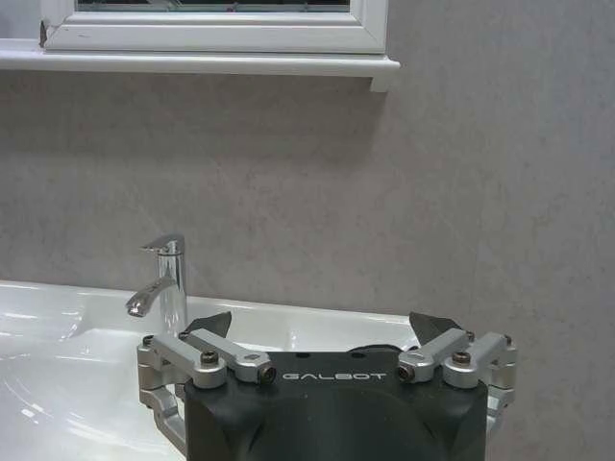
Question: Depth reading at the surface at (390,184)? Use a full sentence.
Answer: In this image, the depth of the surface at (390,184) is roughly 24.1 inches.

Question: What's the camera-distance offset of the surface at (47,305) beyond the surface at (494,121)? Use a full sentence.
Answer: In this image, the surface at (47,305) is behind the surface at (494,121) by roughly 3.7 inches.

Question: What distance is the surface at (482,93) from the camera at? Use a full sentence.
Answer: The distance from the camera to the surface at (482,93) is 22.6 inches.

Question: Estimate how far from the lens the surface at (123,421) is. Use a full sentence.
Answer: From the lens, the surface at (123,421) is about 22.1 inches away.

